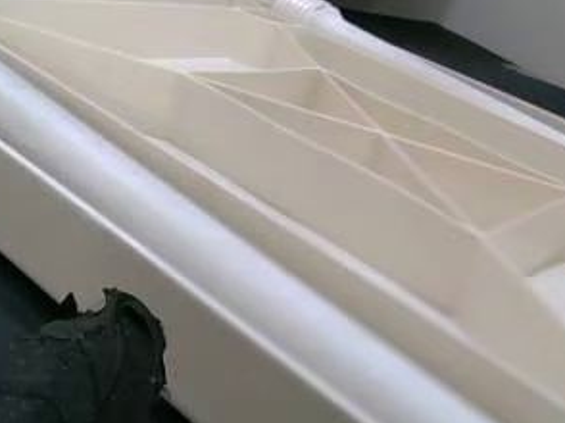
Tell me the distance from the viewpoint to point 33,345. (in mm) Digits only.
84
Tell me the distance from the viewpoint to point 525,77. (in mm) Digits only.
712
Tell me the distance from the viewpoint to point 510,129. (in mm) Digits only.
350
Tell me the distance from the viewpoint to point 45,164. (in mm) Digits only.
201
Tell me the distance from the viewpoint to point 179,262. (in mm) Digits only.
166
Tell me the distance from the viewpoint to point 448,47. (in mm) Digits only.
746
